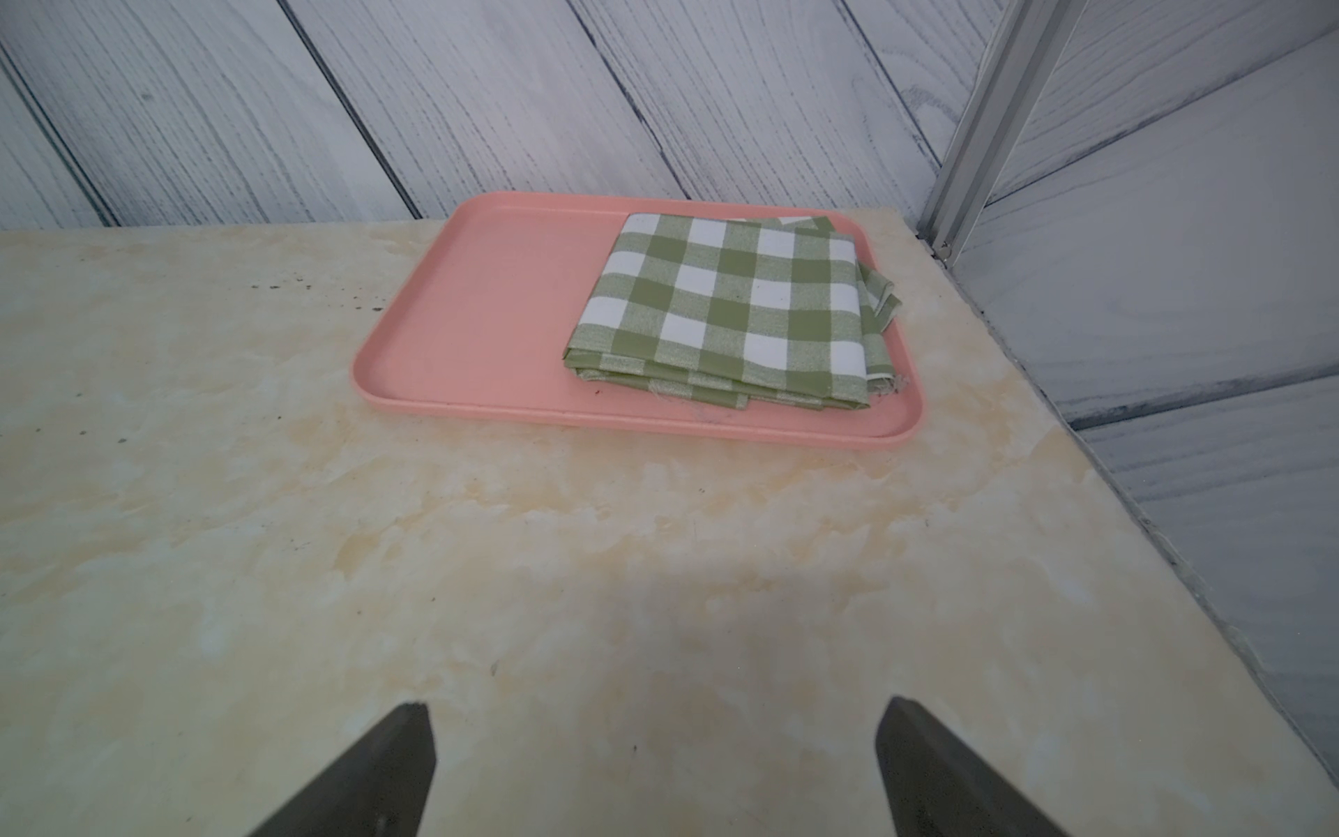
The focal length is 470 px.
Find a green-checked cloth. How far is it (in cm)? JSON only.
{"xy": [732, 312], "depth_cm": 26.7}
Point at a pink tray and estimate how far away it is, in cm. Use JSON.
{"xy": [462, 350], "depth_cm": 26.0}
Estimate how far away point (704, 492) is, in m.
0.218
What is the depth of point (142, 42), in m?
0.298
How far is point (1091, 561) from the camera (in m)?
0.207
